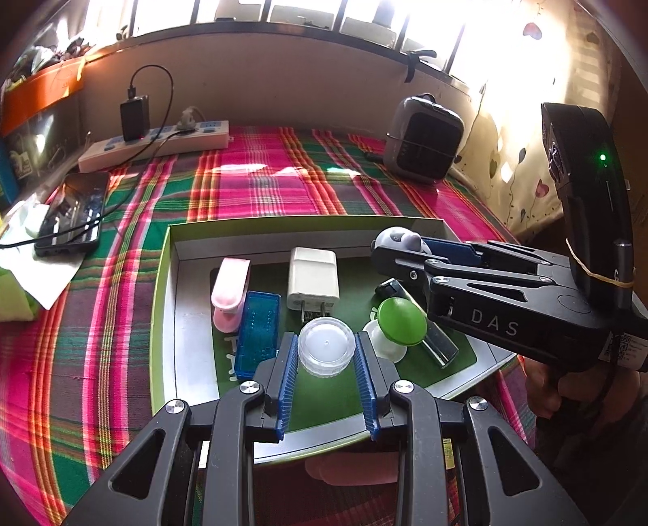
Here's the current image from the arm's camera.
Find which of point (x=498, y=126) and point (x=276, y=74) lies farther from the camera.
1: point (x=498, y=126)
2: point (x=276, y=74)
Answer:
1
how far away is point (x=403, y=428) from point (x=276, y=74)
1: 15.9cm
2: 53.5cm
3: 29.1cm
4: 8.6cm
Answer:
2
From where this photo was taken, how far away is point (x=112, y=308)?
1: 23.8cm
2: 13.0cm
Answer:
2
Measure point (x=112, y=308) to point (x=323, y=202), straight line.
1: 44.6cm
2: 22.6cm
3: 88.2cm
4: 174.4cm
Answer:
2
